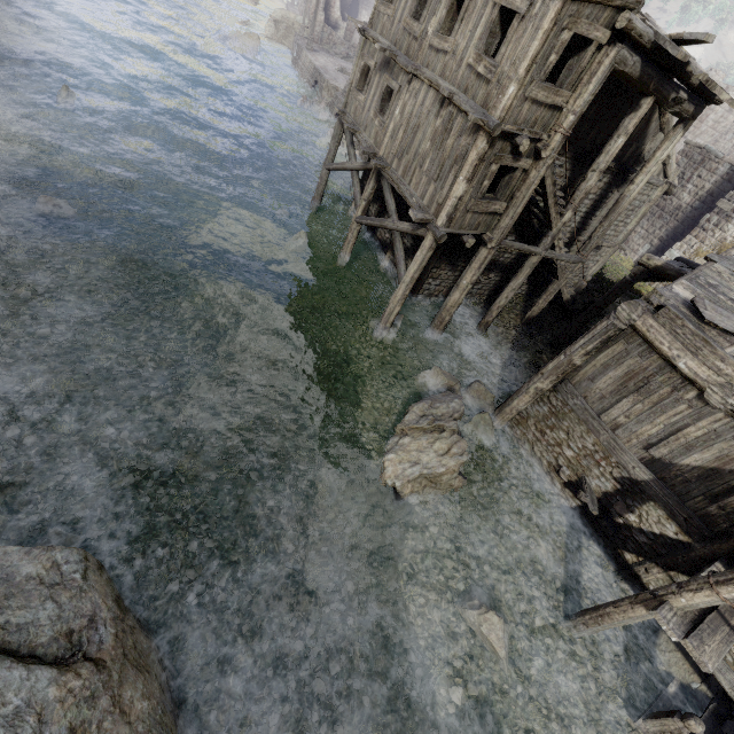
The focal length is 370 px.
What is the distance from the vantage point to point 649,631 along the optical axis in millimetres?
8789

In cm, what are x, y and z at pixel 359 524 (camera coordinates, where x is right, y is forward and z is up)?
(-18, 873, -375)

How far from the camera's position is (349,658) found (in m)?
6.92

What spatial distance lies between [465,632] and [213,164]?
22.3 m

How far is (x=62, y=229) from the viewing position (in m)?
12.1

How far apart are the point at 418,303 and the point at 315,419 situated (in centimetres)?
785

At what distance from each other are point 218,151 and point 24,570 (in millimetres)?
21455

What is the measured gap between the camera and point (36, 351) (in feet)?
29.4

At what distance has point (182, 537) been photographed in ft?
24.2

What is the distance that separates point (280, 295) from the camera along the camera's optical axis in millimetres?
13781

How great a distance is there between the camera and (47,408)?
8172 mm

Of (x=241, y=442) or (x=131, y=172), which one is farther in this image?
(x=131, y=172)

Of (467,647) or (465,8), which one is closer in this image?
(467,647)

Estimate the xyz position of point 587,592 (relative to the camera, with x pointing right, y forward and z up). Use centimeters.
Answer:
(548, 911, -559)

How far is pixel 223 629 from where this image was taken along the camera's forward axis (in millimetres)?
6613

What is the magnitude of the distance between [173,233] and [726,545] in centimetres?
1857

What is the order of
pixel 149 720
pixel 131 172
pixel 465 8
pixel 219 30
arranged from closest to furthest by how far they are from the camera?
pixel 149 720 → pixel 465 8 → pixel 131 172 → pixel 219 30

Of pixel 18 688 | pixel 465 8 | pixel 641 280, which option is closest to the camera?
pixel 18 688

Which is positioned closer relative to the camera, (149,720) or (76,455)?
(149,720)

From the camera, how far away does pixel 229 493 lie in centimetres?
828

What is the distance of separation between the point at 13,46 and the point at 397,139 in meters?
23.1

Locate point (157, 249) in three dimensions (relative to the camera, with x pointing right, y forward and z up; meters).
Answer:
(-7.55, 13.23, 4.24)

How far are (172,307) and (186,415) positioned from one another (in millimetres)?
4177
